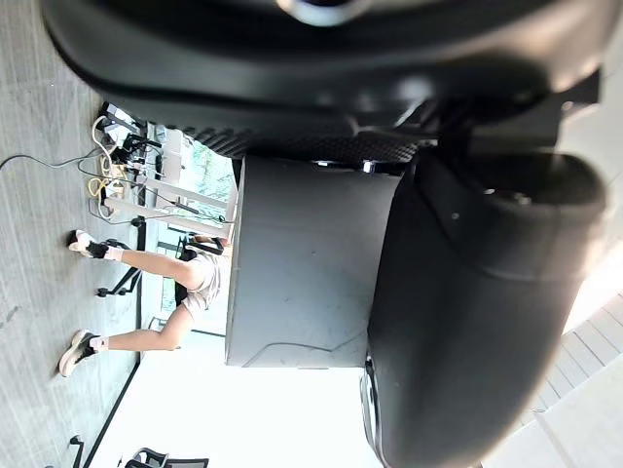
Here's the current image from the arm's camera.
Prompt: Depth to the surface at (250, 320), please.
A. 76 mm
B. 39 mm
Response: A

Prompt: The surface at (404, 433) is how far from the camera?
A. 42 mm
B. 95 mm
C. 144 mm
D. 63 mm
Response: D

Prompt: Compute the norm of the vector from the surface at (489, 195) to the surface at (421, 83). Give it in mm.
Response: 19 mm.

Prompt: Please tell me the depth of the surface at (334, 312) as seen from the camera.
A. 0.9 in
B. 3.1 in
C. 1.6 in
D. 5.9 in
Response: B

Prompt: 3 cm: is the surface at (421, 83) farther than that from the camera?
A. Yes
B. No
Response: A

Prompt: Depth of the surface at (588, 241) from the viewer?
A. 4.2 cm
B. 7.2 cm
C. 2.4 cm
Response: A

